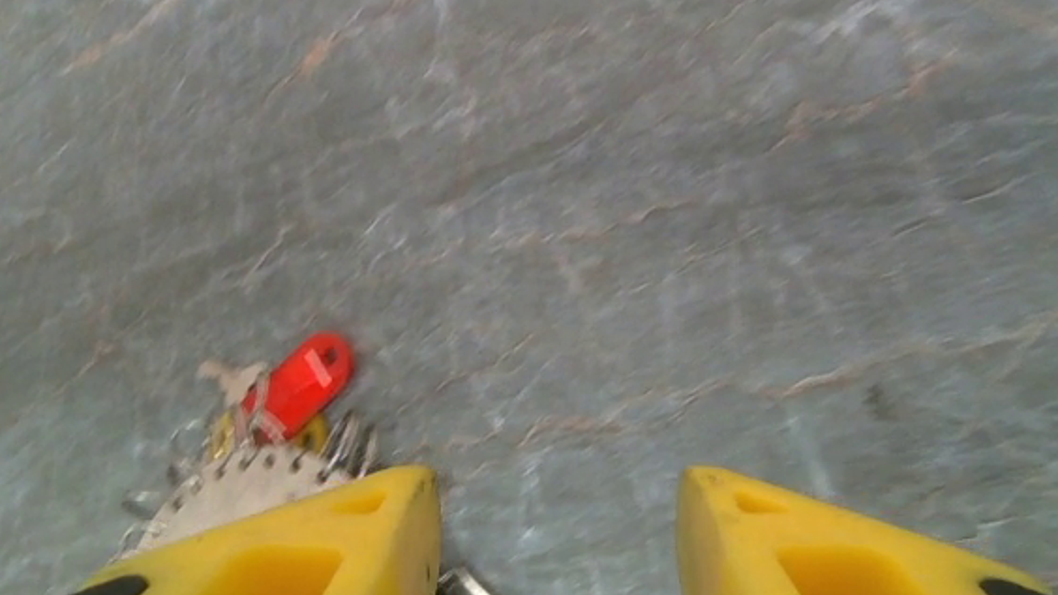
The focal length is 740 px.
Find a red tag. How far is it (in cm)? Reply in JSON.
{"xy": [317, 368], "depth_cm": 23.7}
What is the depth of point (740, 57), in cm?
21.1
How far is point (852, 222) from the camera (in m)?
0.184
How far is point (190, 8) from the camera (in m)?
0.345
